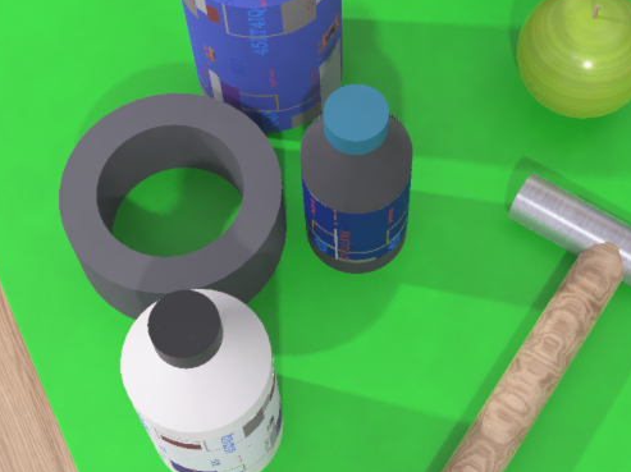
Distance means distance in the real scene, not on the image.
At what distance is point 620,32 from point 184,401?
0.303 m

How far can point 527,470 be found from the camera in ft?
2.103

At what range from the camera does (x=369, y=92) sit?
0.592 meters

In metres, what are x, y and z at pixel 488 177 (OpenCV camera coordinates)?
(0.095, -0.032, 0.710)

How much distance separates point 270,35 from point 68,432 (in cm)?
22.6

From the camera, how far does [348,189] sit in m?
0.607

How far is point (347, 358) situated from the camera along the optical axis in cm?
66.8

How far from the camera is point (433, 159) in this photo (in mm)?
715

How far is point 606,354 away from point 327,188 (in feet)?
0.572

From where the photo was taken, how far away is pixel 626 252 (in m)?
0.661

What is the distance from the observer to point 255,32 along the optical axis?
24.78 inches

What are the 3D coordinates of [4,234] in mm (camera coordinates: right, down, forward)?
(-171, -1, 704)

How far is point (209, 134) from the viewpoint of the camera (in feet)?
2.212

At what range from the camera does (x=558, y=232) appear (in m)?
0.673

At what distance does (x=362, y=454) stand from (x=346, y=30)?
25.3cm

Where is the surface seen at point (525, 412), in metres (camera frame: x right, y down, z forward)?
(0.102, 0.086, 0.629)
